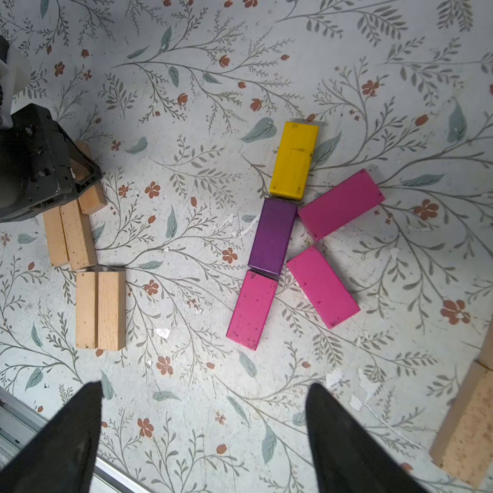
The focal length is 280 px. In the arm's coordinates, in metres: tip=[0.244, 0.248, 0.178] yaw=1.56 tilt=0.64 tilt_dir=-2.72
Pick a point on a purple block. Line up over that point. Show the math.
Purple block: at (272, 237)
Where the gripper would land: (259, 323)
Error right in the image ≈ 0.012 m
Error up in the image ≈ 0.070 m
Image right, in the arm's axes = (cos(yaw), sin(yaw)) = (cos(1.56), sin(1.56)) = (0.011, 1.000)
Image up, in the arm's axes = (-sin(yaw), cos(yaw)) = (-1.000, 0.011)
Move = error right × image right + error up × image up = 0.012 × (0.011, 1.000) + 0.070 × (-1.000, 0.011) = (-0.070, 0.013) m
New position = tip + move = (0.244, 0.248) + (-0.070, 0.013) = (0.174, 0.261) m
Distance to move = √((-0.070)² + 0.013²) = 0.071 m
Lined up to begin with (within 0.02 m)? 0.071 ≥ 0.02, so no
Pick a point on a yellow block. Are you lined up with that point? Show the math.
Yellow block: at (294, 161)
Where the gripper would land: (259, 323)
Error right in the image ≈ 0.033 m
Error up in the image ≈ 0.131 m
Image right, in the arm's axes = (cos(yaw), sin(yaw)) = (cos(1.56), sin(1.56)) = (0.011, 1.000)
Image up, in the arm's axes = (-sin(yaw), cos(yaw)) = (-1.000, 0.011)
Move = error right × image right + error up × image up = 0.033 × (0.011, 1.000) + 0.131 × (-1.000, 0.011) = (-0.131, 0.034) m
New position = tip + move = (0.244, 0.248) + (-0.131, 0.034) = (0.113, 0.282) m
Distance to move = √((-0.131)² + 0.034²) = 0.135 m
Lined up (within 0.02 m)? 0.135 ≥ 0.02, so no
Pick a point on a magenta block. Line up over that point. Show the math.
Magenta block: at (251, 311)
Where the gripper would land: (259, 323)
Error right in the image ≈ -0.006 m
Error up in the image ≈ 0.010 m
Image right, in the arm's axes = (cos(yaw), sin(yaw)) = (cos(1.56), sin(1.56)) = (0.011, 1.000)
Image up, in the arm's axes = (-sin(yaw), cos(yaw)) = (-1.000, 0.011)
Move = error right × image right + error up × image up = -0.006 × (0.011, 1.000) + 0.010 × (-1.000, 0.011) = (-0.010, -0.006) m
New position = tip + move = (0.244, 0.248) + (-0.010, -0.006) = (0.234, 0.242) m
Distance to move = √((-0.010)² + (-0.006)²) = 0.012 m
Lined up to begin with (within 0.02 m)? 0.012 < 0.02, so yes
